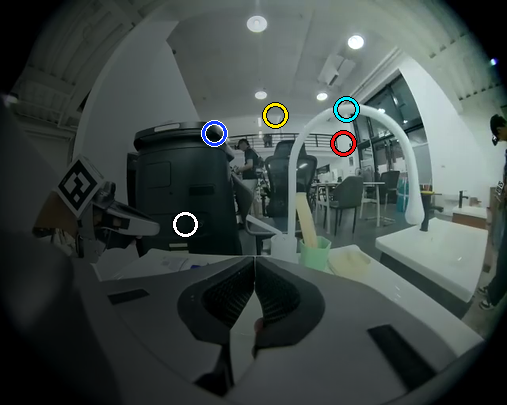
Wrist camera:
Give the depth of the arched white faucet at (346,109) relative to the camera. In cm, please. about 12.9 centimeters
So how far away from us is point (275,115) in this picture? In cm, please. about 532.8 centimeters
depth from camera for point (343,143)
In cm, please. about 481.3 centimeters
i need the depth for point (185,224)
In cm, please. about 52.0 centimeters
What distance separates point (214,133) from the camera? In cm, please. about 53.0 centimeters
